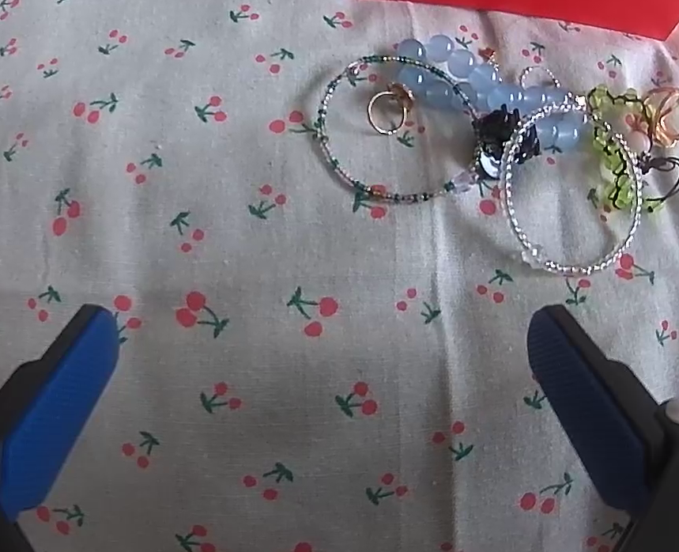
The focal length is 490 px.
Which is nearer to the camera, would you say: the spot at pixel <657, 349> or the spot at pixel <192, 21>?
Answer:
spot at pixel <657, 349>
Which has the larger distance to the camera, the spot at pixel <46, 124> or the spot at pixel <389, 455>?
Answer:
spot at pixel <46, 124>
what is distance of the spot at pixel <472, 401> to the camera
Report lengths in millimetres. Roughly is fine. Leave out the unit.
Answer:
145
From where this photo was taken, how far away is the spot at pixel <78, 73>? Report lengths in millimetres. Roughly is fine. Leave out the unit.
Answer:
167
does the spot at pixel <344, 36> sit further than 110 mm away from the lens
True or false?
Answer:
True
Estimate how far the spot at pixel <78, 73> lies from the spot at pixel <46, 124> in the physical scene. Report lengths in millimetres. Roughly is fine. Leave out the unit.
Answer:
26
